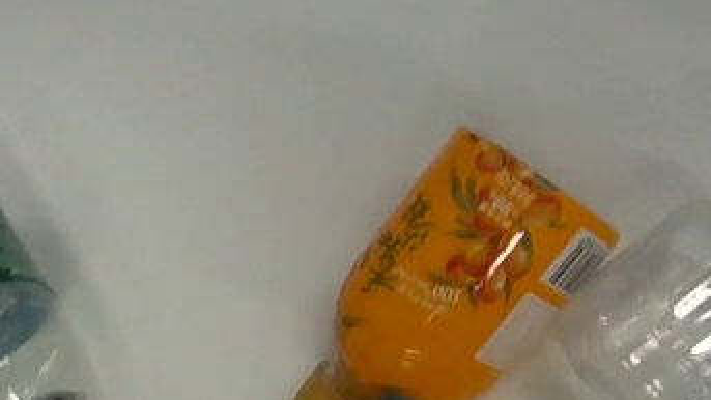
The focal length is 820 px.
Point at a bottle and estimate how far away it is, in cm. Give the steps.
Position in the image: (486, 249)
Edge pixels: (358, 258), (503, 369)
Size in the image = sqrt((503 - 358)^2 + (369 - 258)^2) = 183 px
Real size ≈ 5.8 cm
Depth = focal length * real size / size in the image = 820 * 5.8 / 183 = 26.0 cm
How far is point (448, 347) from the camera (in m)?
0.253
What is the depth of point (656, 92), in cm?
30.4
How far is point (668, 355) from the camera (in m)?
0.264
